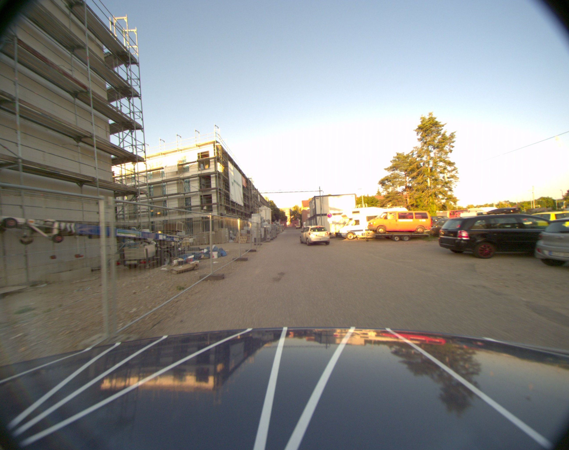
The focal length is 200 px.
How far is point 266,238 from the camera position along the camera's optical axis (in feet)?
74.1

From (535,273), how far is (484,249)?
1.67m

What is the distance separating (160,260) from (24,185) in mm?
5254

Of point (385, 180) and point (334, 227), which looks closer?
point (334, 227)

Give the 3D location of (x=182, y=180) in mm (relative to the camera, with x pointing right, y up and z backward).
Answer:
(-14682, 6609, -28323)

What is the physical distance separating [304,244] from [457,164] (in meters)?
32.9

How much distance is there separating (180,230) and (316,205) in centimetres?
2061

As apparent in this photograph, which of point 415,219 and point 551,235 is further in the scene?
point 415,219

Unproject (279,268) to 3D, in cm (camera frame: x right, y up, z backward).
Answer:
(-25, -165, -800)

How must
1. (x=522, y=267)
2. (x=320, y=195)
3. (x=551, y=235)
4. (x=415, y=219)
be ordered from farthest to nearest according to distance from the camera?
(x=320, y=195) > (x=415, y=219) > (x=522, y=267) > (x=551, y=235)

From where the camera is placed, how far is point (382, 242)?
16767mm

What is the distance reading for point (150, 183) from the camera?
28874 millimetres

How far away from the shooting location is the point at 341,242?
60.6 ft

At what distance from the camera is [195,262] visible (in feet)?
32.1

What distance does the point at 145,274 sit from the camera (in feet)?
28.5

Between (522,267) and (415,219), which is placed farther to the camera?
(415,219)

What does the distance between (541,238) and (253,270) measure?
919cm

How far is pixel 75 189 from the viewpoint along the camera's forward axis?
9256mm

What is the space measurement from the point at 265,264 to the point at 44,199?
327 inches

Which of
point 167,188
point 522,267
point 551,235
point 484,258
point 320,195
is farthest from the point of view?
point 167,188

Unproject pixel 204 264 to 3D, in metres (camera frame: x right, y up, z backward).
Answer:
(-3.89, -1.75, -9.54)

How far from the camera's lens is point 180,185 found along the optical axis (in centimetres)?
2838

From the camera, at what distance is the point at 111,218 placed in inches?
437
